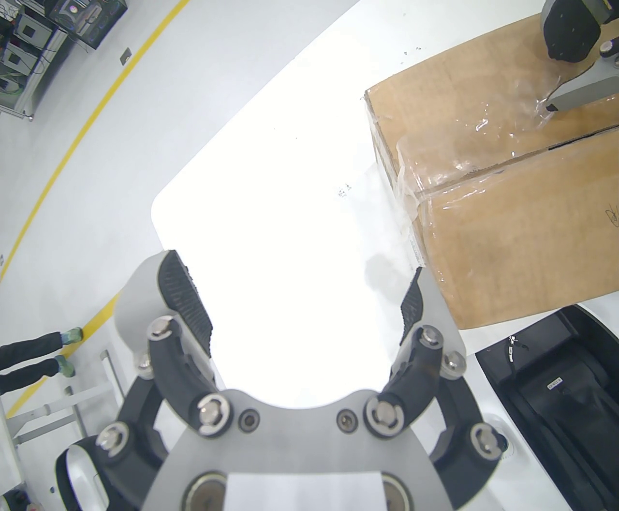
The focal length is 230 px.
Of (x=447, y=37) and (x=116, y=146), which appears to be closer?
(x=447, y=37)

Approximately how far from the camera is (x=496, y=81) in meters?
0.180

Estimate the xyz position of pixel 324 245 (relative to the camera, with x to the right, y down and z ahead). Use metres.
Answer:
(0.041, -0.021, 0.405)

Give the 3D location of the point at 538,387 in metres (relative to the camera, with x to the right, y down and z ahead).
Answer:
(0.632, 0.348, 0.554)

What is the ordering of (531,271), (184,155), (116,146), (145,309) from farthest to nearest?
1. (116,146)
2. (184,155)
3. (531,271)
4. (145,309)

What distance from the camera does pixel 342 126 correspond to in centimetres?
39.8

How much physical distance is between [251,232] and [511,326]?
443 millimetres

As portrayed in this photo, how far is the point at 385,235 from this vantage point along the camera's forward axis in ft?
1.216

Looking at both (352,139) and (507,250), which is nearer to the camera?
(507,250)

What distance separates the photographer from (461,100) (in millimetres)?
191

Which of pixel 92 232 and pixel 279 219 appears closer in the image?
pixel 279 219

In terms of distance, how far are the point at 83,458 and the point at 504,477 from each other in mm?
2037

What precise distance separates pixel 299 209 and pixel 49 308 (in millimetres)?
2660

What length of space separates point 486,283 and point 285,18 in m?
1.630

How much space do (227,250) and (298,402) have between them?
0.321m

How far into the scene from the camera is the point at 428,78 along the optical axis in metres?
0.203

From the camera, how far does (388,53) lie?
14.64 inches

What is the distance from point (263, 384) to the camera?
438 millimetres

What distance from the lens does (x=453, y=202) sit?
0.173m

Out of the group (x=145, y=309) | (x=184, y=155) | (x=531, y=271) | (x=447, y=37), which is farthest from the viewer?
(x=184, y=155)

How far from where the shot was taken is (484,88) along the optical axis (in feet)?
0.602

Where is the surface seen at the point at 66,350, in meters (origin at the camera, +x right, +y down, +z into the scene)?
(-1.906, 0.757, 1.734)

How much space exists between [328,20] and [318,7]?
0.362ft
